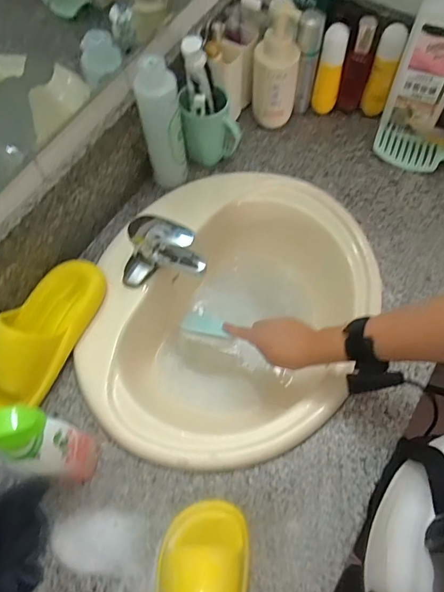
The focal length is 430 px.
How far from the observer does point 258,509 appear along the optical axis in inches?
21.33

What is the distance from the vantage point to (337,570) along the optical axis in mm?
501

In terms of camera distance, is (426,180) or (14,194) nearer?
(14,194)

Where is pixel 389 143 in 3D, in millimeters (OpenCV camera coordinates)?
(313, -276, 831)

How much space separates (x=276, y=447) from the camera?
0.568 m

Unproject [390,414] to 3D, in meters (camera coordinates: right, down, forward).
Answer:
(0.250, 0.177, 0.602)

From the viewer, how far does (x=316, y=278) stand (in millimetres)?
786

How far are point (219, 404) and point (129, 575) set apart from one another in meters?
0.280

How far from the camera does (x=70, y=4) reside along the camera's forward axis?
96.6cm

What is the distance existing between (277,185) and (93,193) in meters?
0.315

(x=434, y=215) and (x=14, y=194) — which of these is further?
(x=434, y=215)

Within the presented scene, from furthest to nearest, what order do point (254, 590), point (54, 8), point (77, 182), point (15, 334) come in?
1. point (54, 8)
2. point (77, 182)
3. point (15, 334)
4. point (254, 590)

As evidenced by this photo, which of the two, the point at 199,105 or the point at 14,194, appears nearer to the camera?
the point at 14,194

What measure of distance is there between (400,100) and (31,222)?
65.2 cm

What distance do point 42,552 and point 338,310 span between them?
601mm

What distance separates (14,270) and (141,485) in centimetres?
35.1

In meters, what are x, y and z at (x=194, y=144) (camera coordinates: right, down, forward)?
(-0.046, -0.256, 0.791)

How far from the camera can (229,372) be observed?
76.0 centimetres

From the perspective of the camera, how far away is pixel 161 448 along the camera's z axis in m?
0.573

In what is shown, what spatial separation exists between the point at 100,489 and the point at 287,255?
500 millimetres

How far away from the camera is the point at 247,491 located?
1.813 ft

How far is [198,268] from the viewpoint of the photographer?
0.664 meters

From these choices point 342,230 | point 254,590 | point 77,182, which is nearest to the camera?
point 254,590
